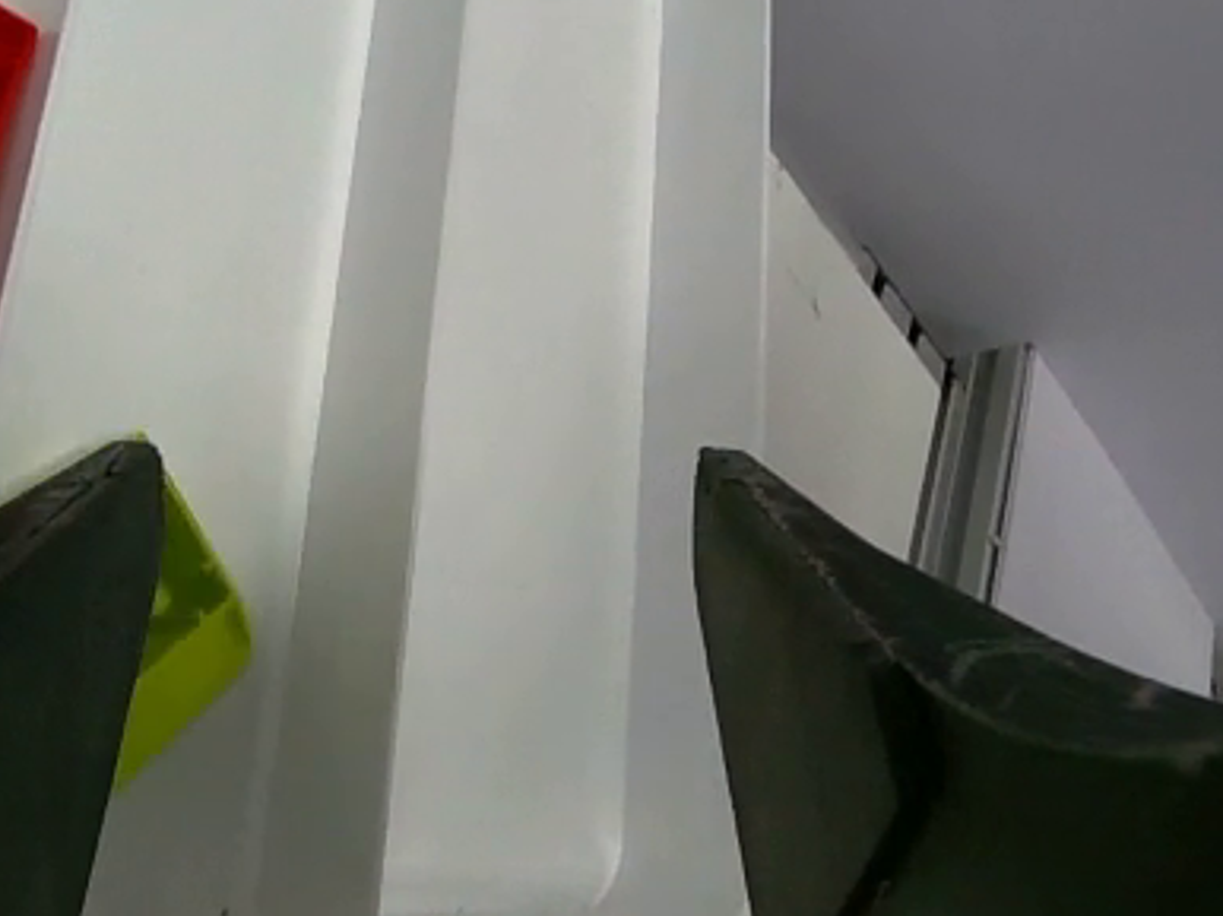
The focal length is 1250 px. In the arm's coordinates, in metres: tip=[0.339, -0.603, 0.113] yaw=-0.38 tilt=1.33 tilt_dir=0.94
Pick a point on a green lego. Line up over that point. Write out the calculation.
Green lego: at (179, 635)
Where the gripper would land: (76, 552)
Gap right in the picture: about 0.009 m
Gap up in the picture: about -0.014 m
Picture right, in the arm's axes = (cos(yaw), sin(yaw)) = (cos(-0.38), sin(-0.38)) = (0.929, -0.371)
Picture up, in the arm's axes = (-sin(yaw), cos(yaw)) = (0.371, 0.929)
Move = gap right * picture right + gap up * picture up = 0.009 * (0.929, -0.371) + (-0.014) * (0.371, 0.929) = (0.003, -0.016) m
Goal = tip + move = (0.339, -0.603) + (0.003, -0.016) = (0.342, -0.619) m
Distance to move = sqrt(0.003^2 + (-0.016)^2) = 0.016 m
Lined up before the move (within 0.02 m)? 0.016 < 0.02, so yes
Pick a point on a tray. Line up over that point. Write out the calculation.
Tray: at (448, 39)
Where the gripper would land: (76, 552)
Gap right in the picture: about 0.054 m
Gap up in the picture: about 0.110 m
Picture right, in the arm's axes = (cos(yaw), sin(yaw)) = (cos(-0.38), sin(-0.38)) = (0.929, -0.371)
Picture up, in the arm's axes = (-sin(yaw), cos(yaw)) = (0.371, 0.929)
Move = gap right * picture right + gap up * picture up = 0.054 * (0.929, -0.371) + 0.110 * (0.371, 0.929) = (0.091, 0.082) m
Goal = tip + move = (0.339, -0.603) + (0.091, 0.082) = (0.430, -0.521) m
Distance to move = sqrt(0.091^2 + 0.082^2) = 0.122 m
Lined up before the move (within 0.02 m)? 0.122 >= 0.02, so no
